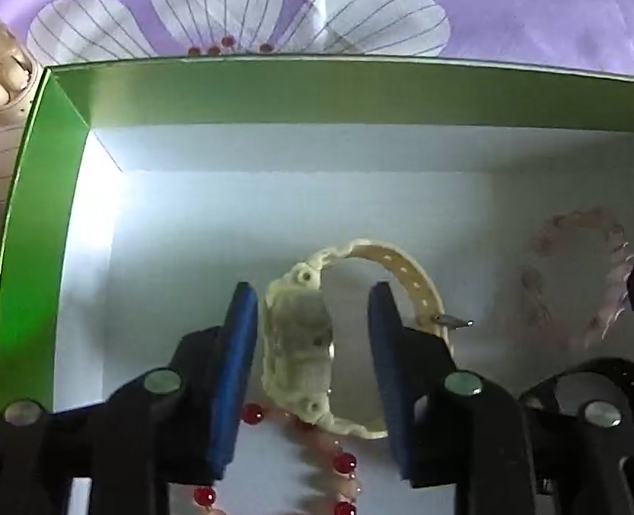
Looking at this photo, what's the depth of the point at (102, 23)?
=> The point at (102, 23) sits about 20.2 centimetres away.
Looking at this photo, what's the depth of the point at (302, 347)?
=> The point at (302, 347) sits about 12.8 centimetres away.
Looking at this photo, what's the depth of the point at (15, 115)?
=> The point at (15, 115) sits about 18.0 centimetres away.
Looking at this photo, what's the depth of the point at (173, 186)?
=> The point at (173, 186) sits about 17.7 centimetres away.
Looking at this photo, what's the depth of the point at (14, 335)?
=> The point at (14, 335) sits about 10.2 centimetres away.
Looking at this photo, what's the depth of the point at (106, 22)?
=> The point at (106, 22) sits about 20.2 centimetres away.
